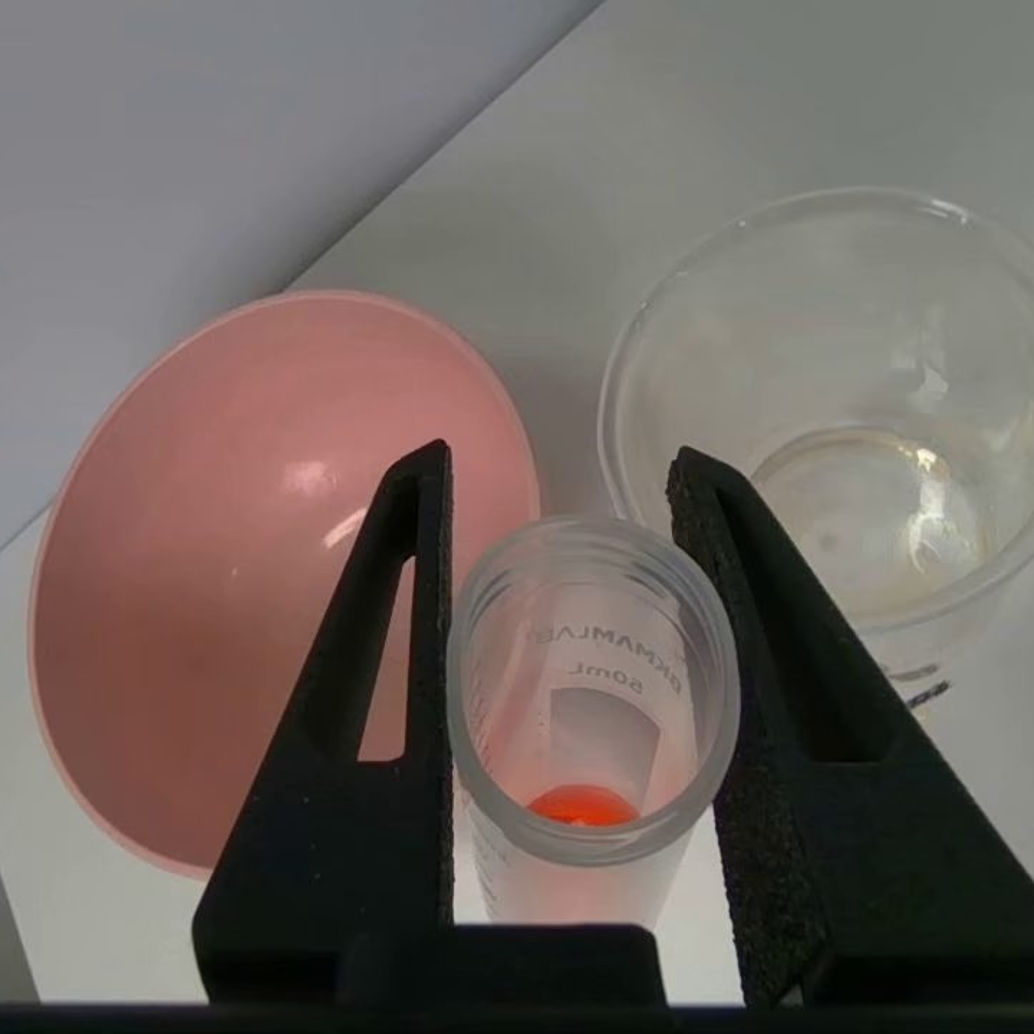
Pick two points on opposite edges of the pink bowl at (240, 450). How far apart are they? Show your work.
Actual span: about 14.9 cm
Opposite edges: (53, 754), (447, 328)
Span in the image = sqrt((447 - 53)^2 + (754 - 328)^2) = 580 px
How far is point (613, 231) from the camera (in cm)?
30.8
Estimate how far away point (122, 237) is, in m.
0.301
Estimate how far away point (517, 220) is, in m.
0.324
